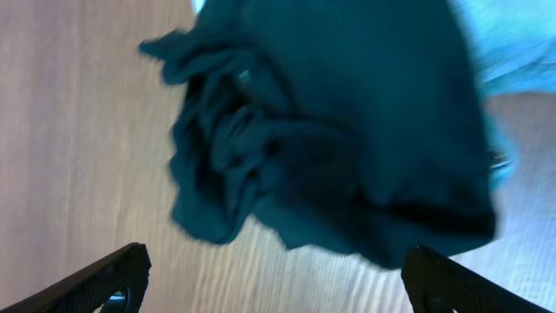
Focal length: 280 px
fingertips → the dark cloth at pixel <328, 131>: 0.080 m
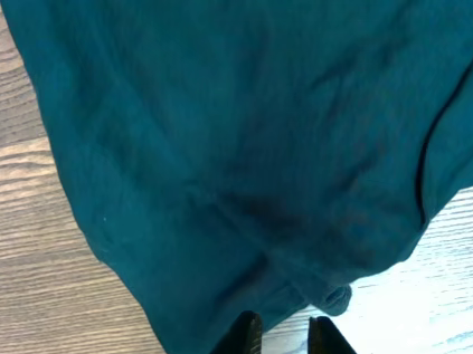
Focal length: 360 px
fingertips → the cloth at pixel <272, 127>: 0.136 m
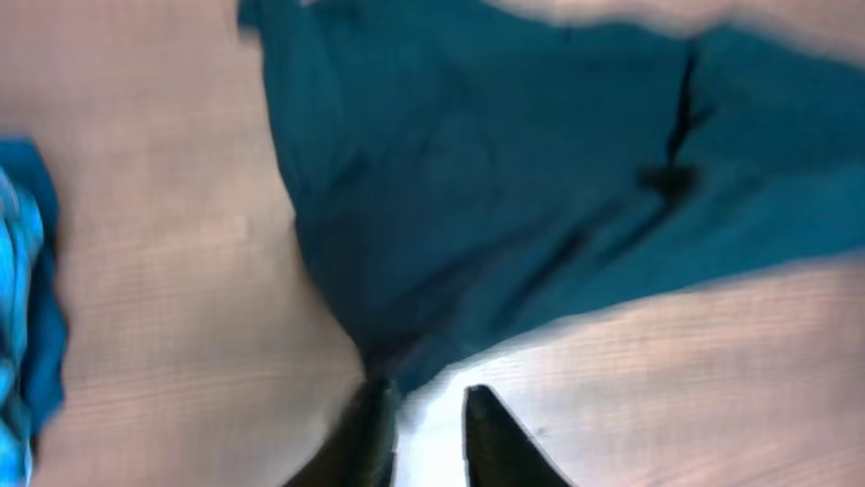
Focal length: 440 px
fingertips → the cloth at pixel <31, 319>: 0.388 m
